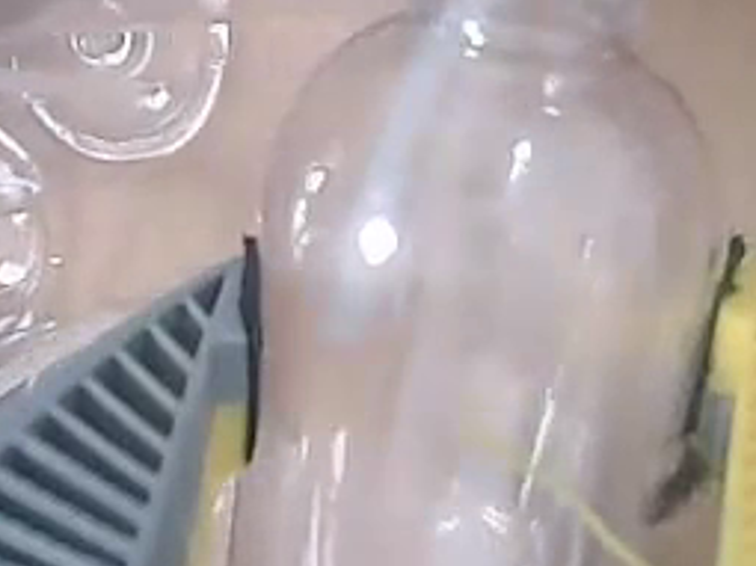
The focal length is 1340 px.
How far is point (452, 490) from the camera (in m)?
0.120
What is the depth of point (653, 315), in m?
0.120
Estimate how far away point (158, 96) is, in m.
0.220
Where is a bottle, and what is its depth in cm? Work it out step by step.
Location: (490, 283)
Opposite edges: (264, 327), (686, 369)
Size in pixels = √((686 - 264)² + (369 - 327)²) = 424 px
Real size ≈ 3.9 cm
Distance from the camera = focal length × real size / size in pixels = 1340 × 3.9 / 424 = 12.3 cm
